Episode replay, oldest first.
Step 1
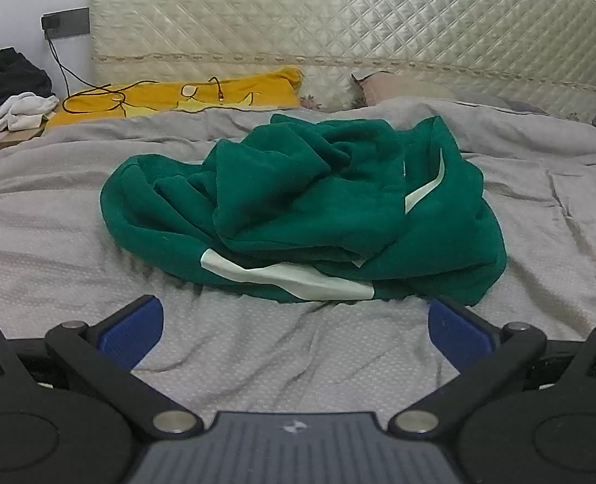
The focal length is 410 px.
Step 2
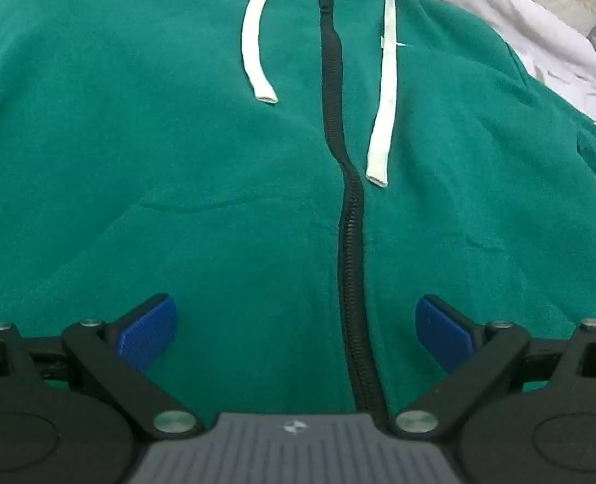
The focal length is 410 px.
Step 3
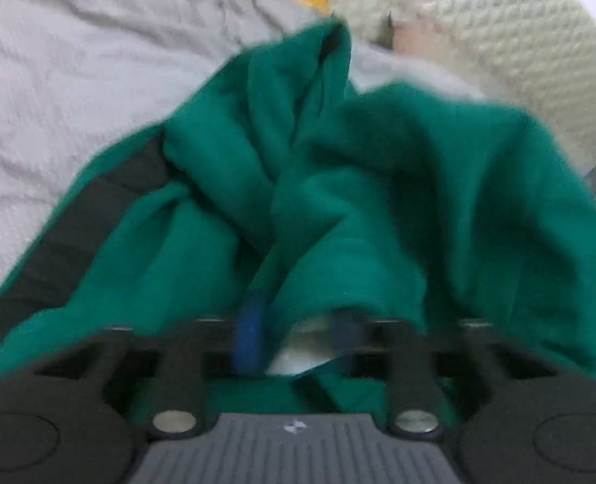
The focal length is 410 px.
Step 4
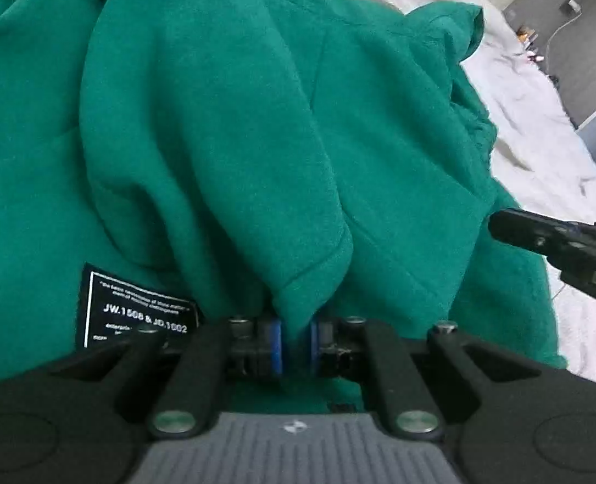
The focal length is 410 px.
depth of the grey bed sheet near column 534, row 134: 67.5 centimeters
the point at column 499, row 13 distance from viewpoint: 91.7 centimeters
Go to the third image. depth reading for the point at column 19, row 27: 29.2 centimeters
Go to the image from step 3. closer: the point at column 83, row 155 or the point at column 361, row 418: the point at column 361, row 418
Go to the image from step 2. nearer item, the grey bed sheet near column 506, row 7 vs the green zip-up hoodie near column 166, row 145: the green zip-up hoodie
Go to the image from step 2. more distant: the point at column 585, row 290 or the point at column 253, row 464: the point at column 585, row 290
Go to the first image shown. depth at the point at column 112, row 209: 52.9 centimeters
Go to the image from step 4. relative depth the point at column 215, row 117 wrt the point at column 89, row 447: 10.6 centimeters
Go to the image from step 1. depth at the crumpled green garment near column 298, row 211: 45.7 centimeters
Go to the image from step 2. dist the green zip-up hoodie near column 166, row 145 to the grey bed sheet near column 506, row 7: 76.6 centimeters
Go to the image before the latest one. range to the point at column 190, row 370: 8.0 centimeters
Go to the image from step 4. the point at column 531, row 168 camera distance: 53.2 centimeters
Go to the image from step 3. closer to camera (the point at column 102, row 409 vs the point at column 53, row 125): the point at column 102, row 409
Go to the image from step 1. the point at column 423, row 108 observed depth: 85.6 centimeters
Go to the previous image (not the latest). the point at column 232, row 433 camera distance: 6.0 centimeters
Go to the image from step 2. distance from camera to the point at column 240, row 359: 16.0 centimeters
